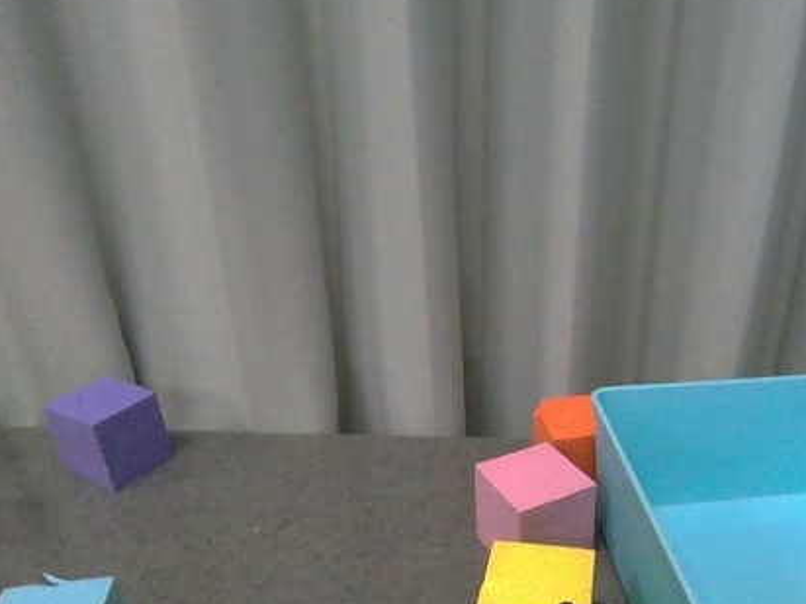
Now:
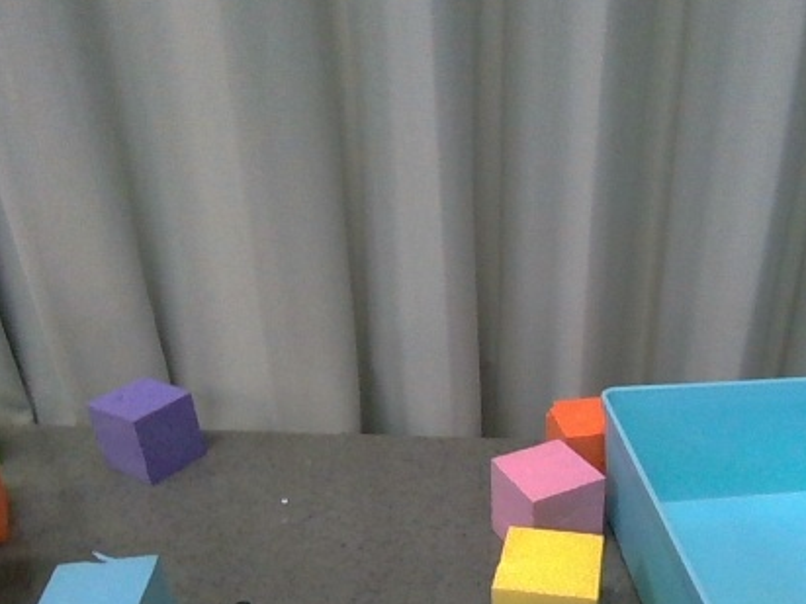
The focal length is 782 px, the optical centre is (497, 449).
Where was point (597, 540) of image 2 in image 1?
[588, 555]
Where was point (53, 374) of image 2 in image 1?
[11, 373]
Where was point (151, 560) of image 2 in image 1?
[107, 582]
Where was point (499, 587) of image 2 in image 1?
out of view
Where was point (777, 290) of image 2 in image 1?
[775, 280]
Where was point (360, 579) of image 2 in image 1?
[336, 594]
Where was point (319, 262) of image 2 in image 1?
[291, 254]
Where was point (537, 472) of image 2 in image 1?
[523, 479]
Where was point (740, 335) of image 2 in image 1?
[736, 328]
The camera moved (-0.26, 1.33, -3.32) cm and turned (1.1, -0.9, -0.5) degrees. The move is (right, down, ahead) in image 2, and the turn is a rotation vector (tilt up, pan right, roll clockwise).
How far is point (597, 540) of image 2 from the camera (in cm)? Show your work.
Same point in image 1: (588, 555)
Lens distortion: small
Without the rotation = (588, 555) rotated by (-1.1, 0.9, 0.5) degrees = (600, 571)
Parallax in y = 571 − 540 = 31 px
Pixels from centre = 571 − 449 = 122 px
Depth = (focal length × move down − pixels from centre × move ahead) ÷ parallax = (782 × 1.33 − 122 × (-3.32)) ÷ 31 = (1040.06 − (-405.04)) ÷ 31 = 1445.1 ÷ 31 = 46.6 cm
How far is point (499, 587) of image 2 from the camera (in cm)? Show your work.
Same point in image 1: out of view, so can't triangulate
Estimated depth ≈ 42.2 cm
